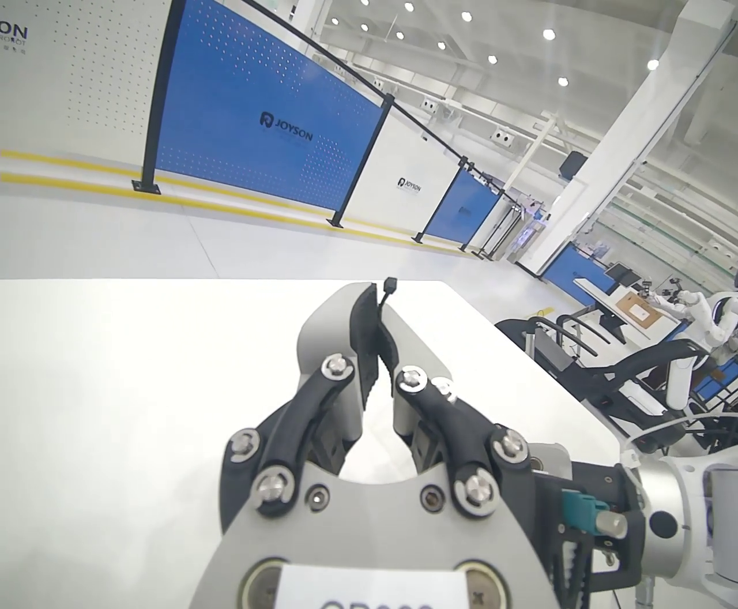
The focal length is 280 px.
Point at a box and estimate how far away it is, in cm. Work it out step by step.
Location: (631, 303)
Endpoints: (622, 297), (654, 323)
Apparent size = √((654 − 622)² + (323 − 297)²) = 41 px
True size ≈ 28.7 cm
Distance = focal length × true size / apparent size = 280 × 28.7 / 41 = 196.0 cm
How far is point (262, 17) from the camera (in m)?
1.360
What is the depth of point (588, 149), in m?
4.020
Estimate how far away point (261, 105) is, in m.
1.623
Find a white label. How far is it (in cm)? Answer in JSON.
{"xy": [303, 586], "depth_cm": 4.5}
